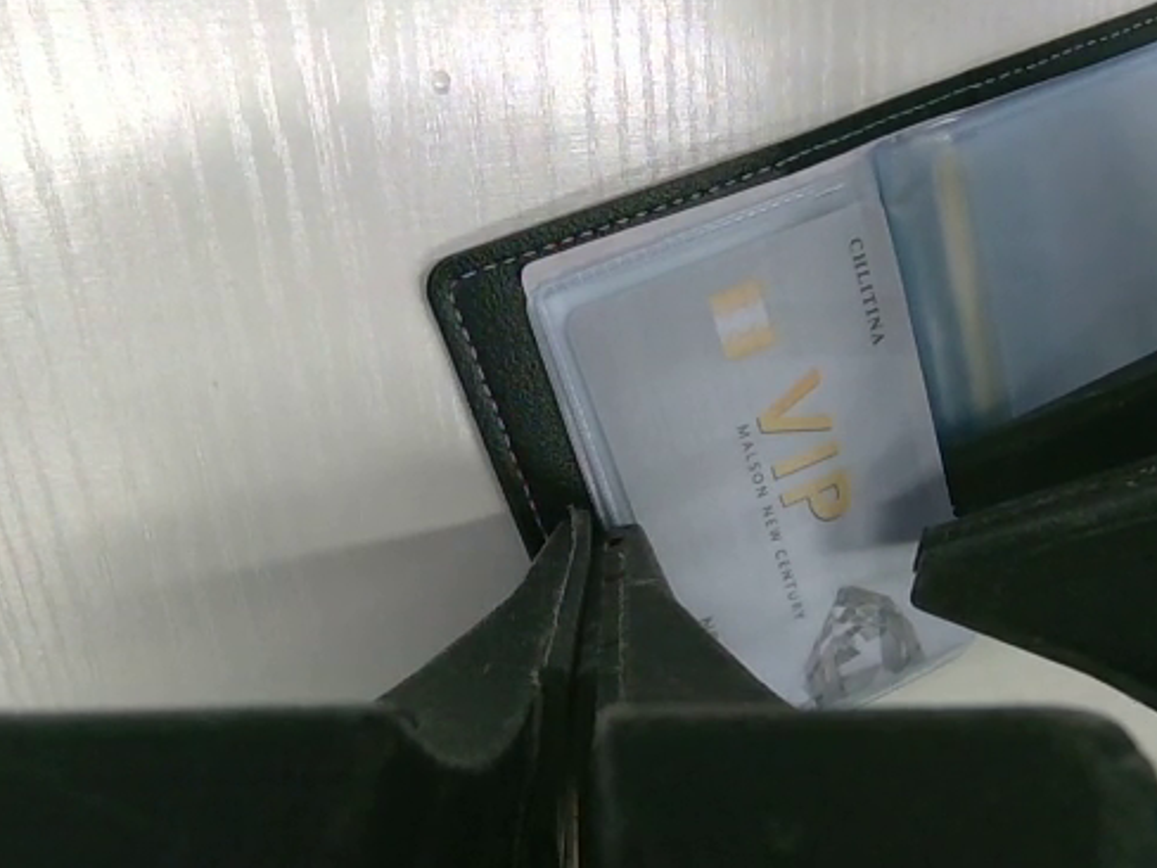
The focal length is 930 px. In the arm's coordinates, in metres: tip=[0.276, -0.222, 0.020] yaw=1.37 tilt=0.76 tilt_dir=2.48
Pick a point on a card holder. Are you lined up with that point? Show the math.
Card holder: at (477, 292)
Spot straight below the gripper: (594, 533)
Error right in the image ≈ -0.018 m
Error up in the image ≈ 0.040 m
Image right, in the arm's axes = (cos(yaw), sin(yaw)) = (cos(1.37), sin(1.37)) = (0.199, 0.980)
Image up, in the arm's axes = (-sin(yaw), cos(yaw)) = (-0.980, 0.199)
Move = error right · image right + error up · image up = -0.018 · (0.199, 0.980) + 0.040 · (-0.980, 0.199) = (-0.043, -0.010) m
Goal = tip + move = (0.276, -0.222) + (-0.043, -0.010) = (0.233, -0.232) m
Length of the move = √((-0.043)² + (-0.010)²) = 0.044 m
Lined up (within 0.02 m)? 0.044 ≥ 0.02, so no
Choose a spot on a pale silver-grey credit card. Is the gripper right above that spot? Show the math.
Pale silver-grey credit card: at (733, 368)
Spot straight below the gripper: (594, 533)
Error right in the image ≈ 0.023 m
Error up in the image ≈ 0.027 m
Image right, in the arm's axes = (cos(yaw), sin(yaw)) = (cos(1.37), sin(1.37)) = (0.199, 0.980)
Image up, in the arm's axes = (-sin(yaw), cos(yaw)) = (-0.980, 0.199)
Move = error right · image right + error up · image up = 0.023 · (0.199, 0.980) + 0.027 · (-0.980, 0.199) = (-0.022, 0.028) m
Goal = tip + move = (0.276, -0.222) + (-0.022, 0.028) = (0.254, -0.194) m
Length of the move = √((-0.022)² + 0.028²) = 0.036 m
Lined up (within 0.02 m)? 0.036 ≥ 0.02, so no
